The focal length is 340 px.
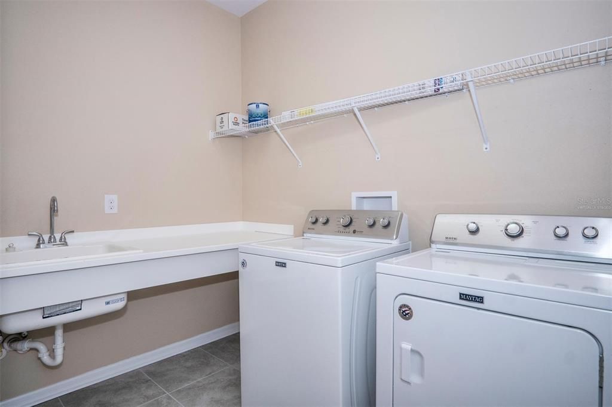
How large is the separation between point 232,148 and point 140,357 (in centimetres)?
162

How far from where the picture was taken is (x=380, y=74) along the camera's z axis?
6.30 ft

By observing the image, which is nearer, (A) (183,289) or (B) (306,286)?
(B) (306,286)

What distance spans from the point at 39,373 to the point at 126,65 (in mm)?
1846

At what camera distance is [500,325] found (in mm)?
939

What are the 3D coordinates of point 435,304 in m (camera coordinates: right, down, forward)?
(0.40, 0.31, 1.05)

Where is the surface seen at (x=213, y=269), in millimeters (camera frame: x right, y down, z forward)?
(-501, 358, 1842)

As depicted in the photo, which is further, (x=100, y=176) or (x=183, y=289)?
(x=183, y=289)

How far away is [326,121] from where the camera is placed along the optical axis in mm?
2189

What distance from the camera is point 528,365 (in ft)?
2.93

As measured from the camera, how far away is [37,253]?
1.68 meters

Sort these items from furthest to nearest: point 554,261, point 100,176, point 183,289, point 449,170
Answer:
1. point 183,289
2. point 100,176
3. point 449,170
4. point 554,261

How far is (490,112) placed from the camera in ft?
5.01

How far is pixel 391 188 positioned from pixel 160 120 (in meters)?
1.60

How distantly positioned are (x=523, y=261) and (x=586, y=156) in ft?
1.66

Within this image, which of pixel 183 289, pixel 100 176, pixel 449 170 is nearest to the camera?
pixel 449 170

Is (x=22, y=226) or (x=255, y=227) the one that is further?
(x=255, y=227)

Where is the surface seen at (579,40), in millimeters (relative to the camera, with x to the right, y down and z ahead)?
(1060, -634, 1317)

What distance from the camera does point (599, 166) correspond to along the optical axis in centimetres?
128

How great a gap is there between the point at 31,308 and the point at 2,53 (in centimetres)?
132

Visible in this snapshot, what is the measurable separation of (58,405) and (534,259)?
7.85 ft

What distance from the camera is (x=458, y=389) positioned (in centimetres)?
101

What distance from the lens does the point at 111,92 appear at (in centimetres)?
209
